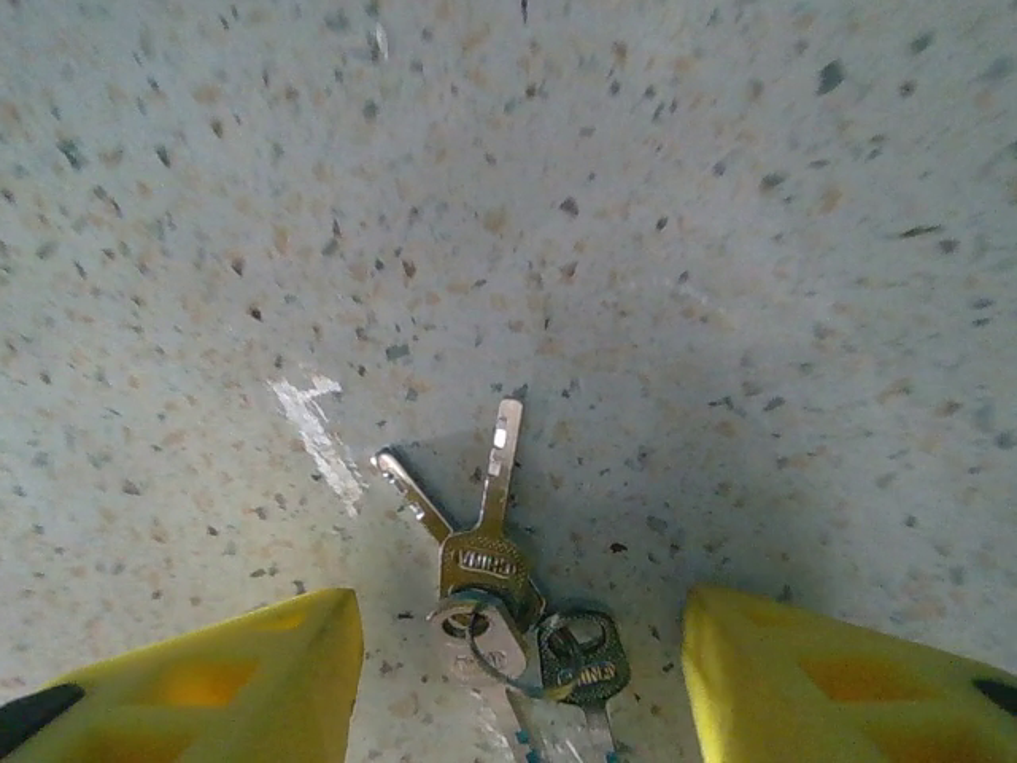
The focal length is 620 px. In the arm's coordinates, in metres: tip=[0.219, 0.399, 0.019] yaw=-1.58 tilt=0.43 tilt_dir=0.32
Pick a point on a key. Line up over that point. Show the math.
Key: pixel (498, 477)
Spot straight below the gripper: (522, 611)
Gap right in the image ≈ -0.004 m
Gap up in the image ≈ 0.020 m
Image right, in the arm's axes = (cos(yaw), sin(yaw)) = (cos(-1.58), sin(-1.58)) = (-0.009, -1.000)
Image up, in the arm's axes = (-sin(yaw), cos(yaw)) = (1.000, -0.009)
Move = gap right * image right + gap up * image up = -0.004 * (-0.009, -1.000) + 0.020 * (1.000, -0.009) = (0.020, 0.004) m
Goal = tip + move = (0.219, 0.399) + (0.020, 0.004) = (0.239, 0.403) m
Distance to move = sqrt(0.020^2 + 0.004^2) = 0.02040 m
Lined up to begin with (within 0.02 m)? 0.02040 >= 0.02, so no
